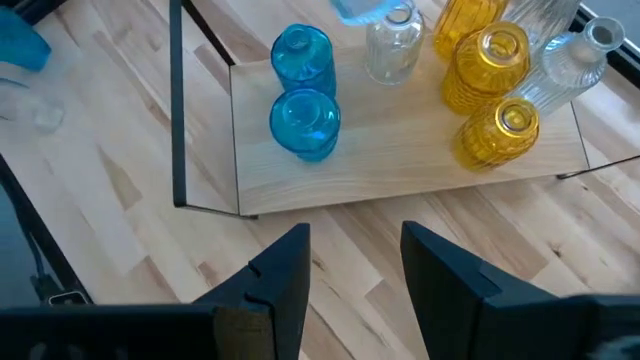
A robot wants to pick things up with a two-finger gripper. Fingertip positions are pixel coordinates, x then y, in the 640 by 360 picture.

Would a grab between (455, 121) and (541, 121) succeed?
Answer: Yes

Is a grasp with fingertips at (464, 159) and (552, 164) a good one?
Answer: No

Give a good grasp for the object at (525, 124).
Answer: [[471, 101], [528, 164]]

